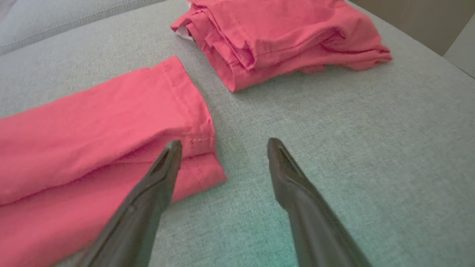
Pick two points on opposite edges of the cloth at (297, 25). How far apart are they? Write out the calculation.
Actual span: about 13.8 cm
Edge pixels: (197, 43), (365, 14)
Span in the image = sqrt((365 - 197)^2 + (43 - 14)^2) = 170 px
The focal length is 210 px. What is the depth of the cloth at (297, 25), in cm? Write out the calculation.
Distance = focal length * actual span / span in the image = 210 * 13.8 / 170 = 17.0 cm
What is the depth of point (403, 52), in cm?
20.4
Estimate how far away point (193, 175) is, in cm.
13.1
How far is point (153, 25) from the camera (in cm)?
27.0
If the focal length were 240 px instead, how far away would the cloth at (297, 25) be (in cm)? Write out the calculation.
Distance = focal length * actual span / span in the image = 240 * 13.8 / 170 = 19.5 cm
